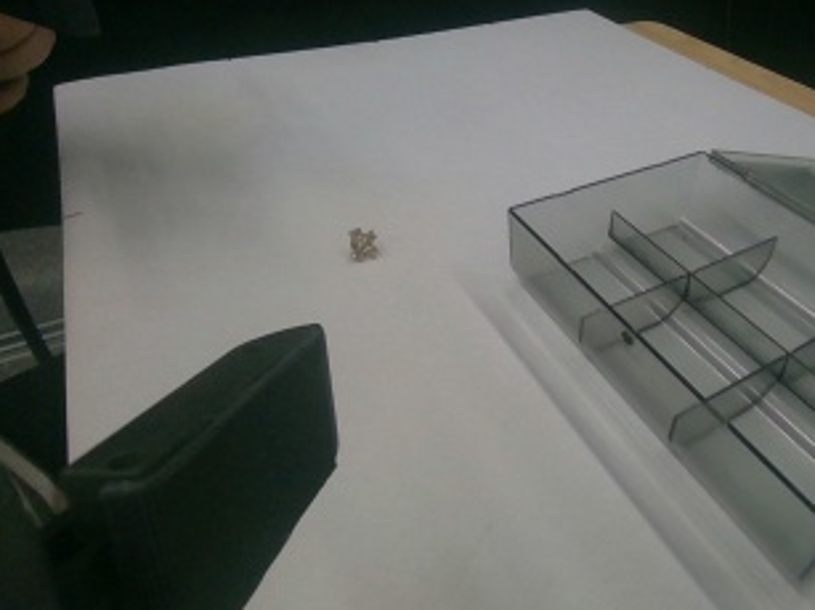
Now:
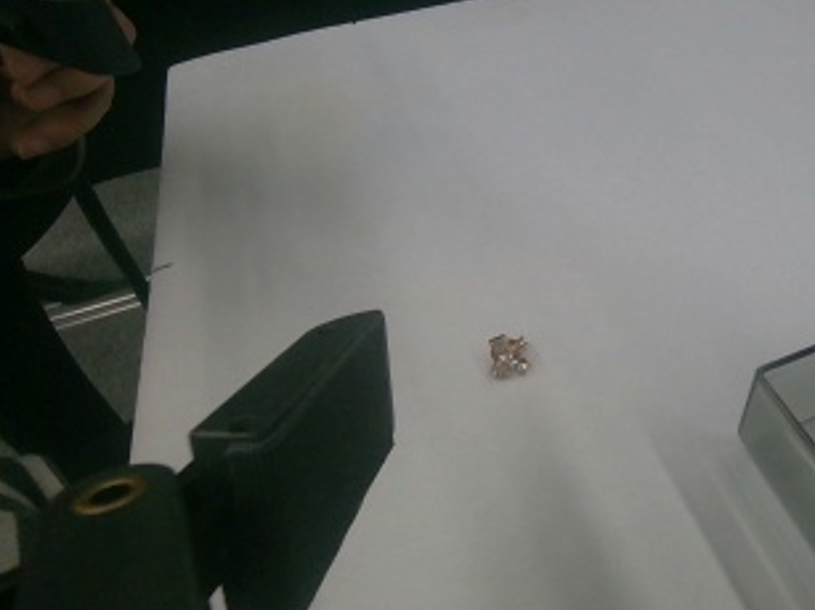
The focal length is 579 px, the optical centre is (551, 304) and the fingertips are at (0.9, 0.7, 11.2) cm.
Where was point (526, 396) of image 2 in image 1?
[376, 269]
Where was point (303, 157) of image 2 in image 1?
[193, 144]
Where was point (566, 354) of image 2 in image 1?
[403, 241]
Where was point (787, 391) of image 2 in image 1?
[531, 219]
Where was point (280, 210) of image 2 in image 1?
[176, 177]
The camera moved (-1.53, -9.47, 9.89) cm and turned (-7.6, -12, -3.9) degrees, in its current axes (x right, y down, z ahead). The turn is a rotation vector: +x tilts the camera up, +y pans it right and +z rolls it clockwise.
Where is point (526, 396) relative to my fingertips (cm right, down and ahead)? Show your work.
Same point in image 1: (376, 269)
Lens distortion: small
With the camera's turn undone = (376, 269) rotated by (7.6, 12, 3.9) degrees = (506, 186)
Shift in y = 186 - 396 = -210 px
Pixels from centre = 186 - 304 = -118 px
Depth = (focal length · move down - pixels from centre · move ahead) / shift = (579 · (-9.47) - (-118) · 9.89) / (-210) = (-5483.13 - (-1167.02)) / (-210) = -4316.11 / (-210) = 20.6 cm
Right of the camera = (x - centre x) · depth / focal length = (526 - 551) · 20.6 / 579 = -0.9 cm
Down from the camera = (y - centre y) · depth / focal length = (396 - 304) · 20.6 / 579 = 3.3 cm
Offset = (right, down, depth) - fingertips = (-0.9, 3.3, 20.6) - (0.9, 0.7, 11.2) = (-1.8, 2.6, 9.4) cm
Is that point where the fingertips would close? no
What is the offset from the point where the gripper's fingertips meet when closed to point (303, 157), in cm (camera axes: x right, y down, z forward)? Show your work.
Same point in image 1: (193, 144)
Lens distortion: small
With the camera's turn undone = (193, 144) rotated by (7.6, 12, 3.9) degrees = (344, 59)
Shift in y = 59 - 157 = -98 px
Pixels from centre = 59 - 304 = -245 px
Depth = (focal length · move down - pixels from centre · move ahead) / shift = (579 · (-9.47) - (-245) · 9.89) / (-98) = (-5483.13 - (-2423.05)) / (-98) = -3060.08 / (-98) = 31.2 cm
Right of the camera = (x - centre x) · depth / focal length = (303 - 551) · 31.2 / 579 = -13.4 cm
Down from the camera = (y - centre y) · depth / focal length = (157 - 304) · 31.2 / 579 = -7.9 cm
Offset = (right, down, depth) - fingertips = (-13.4, -7.9, 31.2) - (0.9, 0.7, 11.2) = (-14.3, -8.6, 20.0) cm
Is that point where the fingertips would close? no
